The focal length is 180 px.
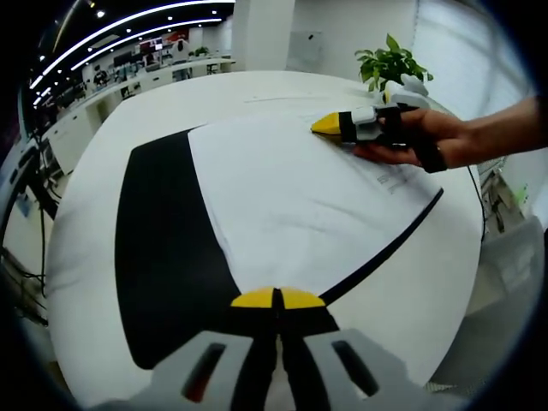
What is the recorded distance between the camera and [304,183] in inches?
7.62

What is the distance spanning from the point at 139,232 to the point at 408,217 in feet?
0.954

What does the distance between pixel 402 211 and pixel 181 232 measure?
239mm

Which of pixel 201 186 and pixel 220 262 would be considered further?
pixel 201 186

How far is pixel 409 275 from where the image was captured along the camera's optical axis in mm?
134

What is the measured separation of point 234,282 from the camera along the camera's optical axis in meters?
0.125

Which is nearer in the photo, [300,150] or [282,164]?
[282,164]

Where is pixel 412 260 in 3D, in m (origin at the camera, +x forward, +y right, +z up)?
(0.145, 0.145, -0.059)

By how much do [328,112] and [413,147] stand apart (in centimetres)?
23.3

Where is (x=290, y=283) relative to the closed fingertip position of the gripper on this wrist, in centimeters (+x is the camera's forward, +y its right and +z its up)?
(0.9, 0.7, 0.1)

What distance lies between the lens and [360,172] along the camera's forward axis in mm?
215

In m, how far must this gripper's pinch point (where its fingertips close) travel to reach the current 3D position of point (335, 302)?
0.046

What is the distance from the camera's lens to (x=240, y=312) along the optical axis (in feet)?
0.265

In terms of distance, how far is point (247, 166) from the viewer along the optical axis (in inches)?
8.20

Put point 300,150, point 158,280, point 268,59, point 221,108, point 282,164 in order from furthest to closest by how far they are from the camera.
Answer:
point 268,59 > point 221,108 > point 300,150 > point 282,164 > point 158,280

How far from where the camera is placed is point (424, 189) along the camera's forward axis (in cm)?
21.1

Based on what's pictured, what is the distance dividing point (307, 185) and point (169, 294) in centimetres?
16.9

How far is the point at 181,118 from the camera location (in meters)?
0.312

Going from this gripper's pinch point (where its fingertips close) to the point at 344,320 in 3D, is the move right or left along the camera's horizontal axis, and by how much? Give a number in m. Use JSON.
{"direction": "right", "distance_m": 0.049}

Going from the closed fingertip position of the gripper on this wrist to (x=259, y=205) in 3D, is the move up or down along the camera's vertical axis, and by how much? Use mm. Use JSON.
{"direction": "up", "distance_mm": 58}

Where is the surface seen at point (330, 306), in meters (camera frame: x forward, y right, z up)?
(0.118, 0.042, -0.077)

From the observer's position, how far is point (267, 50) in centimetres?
200.5

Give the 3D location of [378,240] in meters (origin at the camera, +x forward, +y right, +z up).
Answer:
(0.150, 0.098, -0.033)

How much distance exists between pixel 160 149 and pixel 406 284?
363mm

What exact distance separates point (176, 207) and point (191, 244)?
4.8cm

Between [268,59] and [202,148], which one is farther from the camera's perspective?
[268,59]

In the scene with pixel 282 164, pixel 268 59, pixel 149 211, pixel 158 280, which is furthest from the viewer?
pixel 268 59
